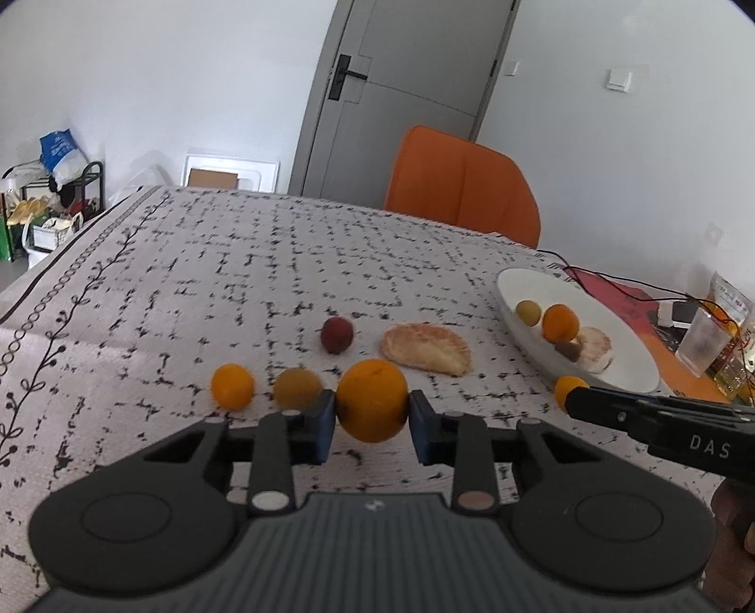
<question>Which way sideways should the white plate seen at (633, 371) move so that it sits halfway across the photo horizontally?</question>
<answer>Left</answer>
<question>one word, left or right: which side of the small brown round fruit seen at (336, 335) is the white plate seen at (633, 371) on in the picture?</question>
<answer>Right</answer>
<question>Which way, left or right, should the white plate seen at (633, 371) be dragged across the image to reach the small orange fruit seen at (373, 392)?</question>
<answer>Left</answer>
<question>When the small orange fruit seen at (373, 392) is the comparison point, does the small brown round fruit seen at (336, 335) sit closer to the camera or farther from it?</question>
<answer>Farther</answer>
